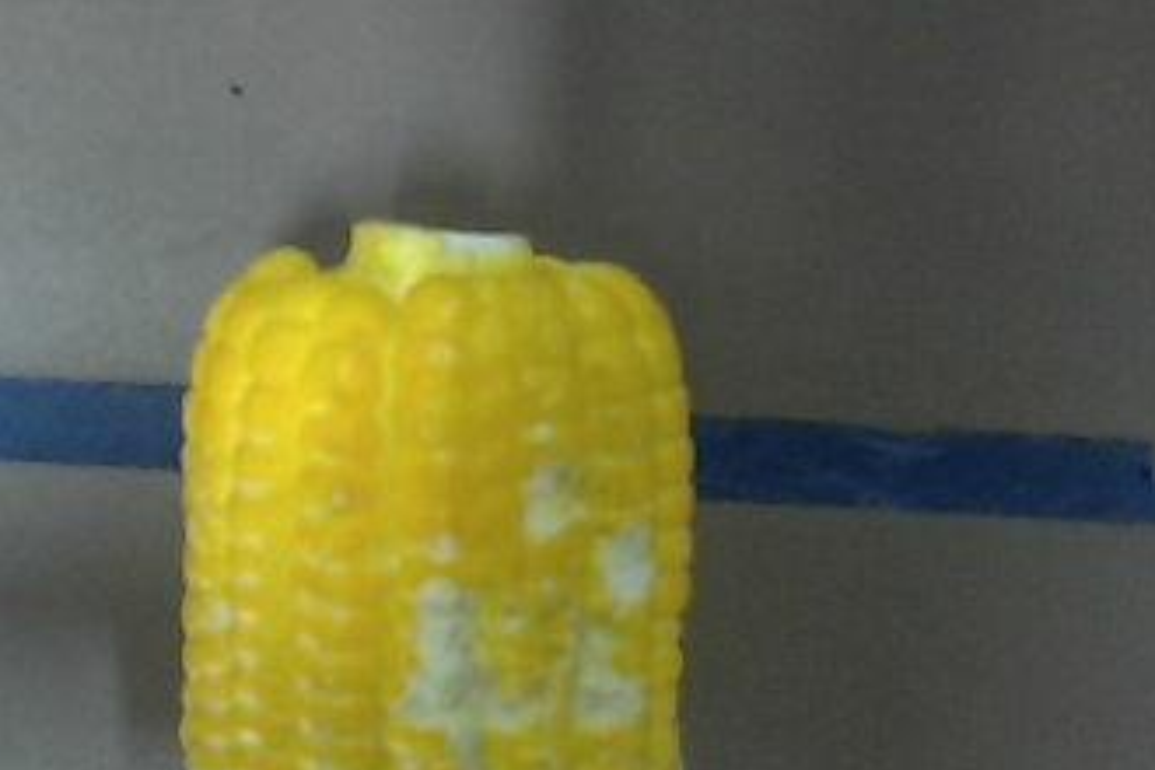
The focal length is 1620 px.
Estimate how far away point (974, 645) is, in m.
0.195
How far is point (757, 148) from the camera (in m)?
0.188
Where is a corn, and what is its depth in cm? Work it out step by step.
Pixel: (439, 425)
Edge pixels: (183, 708), (673, 708)
Size in the image = 673 - 183 = 490 px
Real size ≈ 4.8 cm
Depth = focal length × real size / size in the image = 1620 × 4.8 / 490 = 15.9 cm
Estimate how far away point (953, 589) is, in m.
0.194
